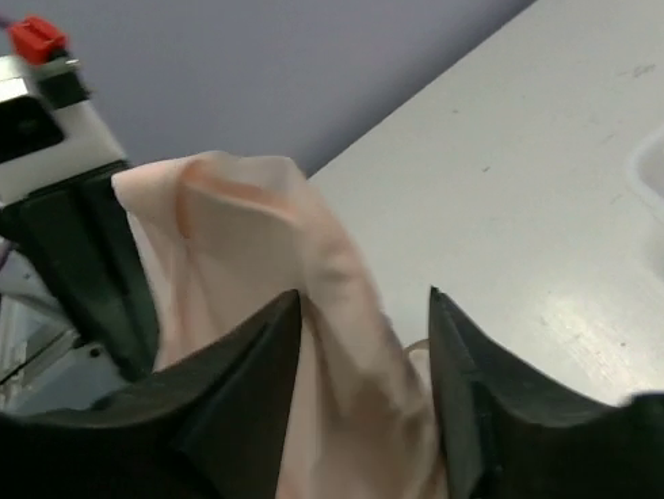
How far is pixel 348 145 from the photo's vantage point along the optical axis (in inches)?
34.45

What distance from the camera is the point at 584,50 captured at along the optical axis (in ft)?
2.165

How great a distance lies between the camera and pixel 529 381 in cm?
8.2

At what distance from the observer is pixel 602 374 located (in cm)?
45.0

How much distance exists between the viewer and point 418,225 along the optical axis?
66.4cm

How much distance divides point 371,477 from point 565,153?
1.790ft

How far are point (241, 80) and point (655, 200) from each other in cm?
56.0

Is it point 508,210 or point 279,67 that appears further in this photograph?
point 279,67

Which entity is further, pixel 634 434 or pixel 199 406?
pixel 199 406

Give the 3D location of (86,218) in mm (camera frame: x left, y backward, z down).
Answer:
(115, -260, -14)

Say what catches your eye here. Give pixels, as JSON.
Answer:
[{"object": "mesh", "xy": [236, 225]}]

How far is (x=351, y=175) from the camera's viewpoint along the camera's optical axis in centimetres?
79.0

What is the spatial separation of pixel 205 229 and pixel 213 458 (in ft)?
0.329

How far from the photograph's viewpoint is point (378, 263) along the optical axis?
66.7cm

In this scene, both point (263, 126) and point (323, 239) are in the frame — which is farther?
point (263, 126)

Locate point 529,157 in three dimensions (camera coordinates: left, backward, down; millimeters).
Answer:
(-237, -620, -110)

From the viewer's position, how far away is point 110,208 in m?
0.260

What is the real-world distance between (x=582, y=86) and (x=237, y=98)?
0.466 meters
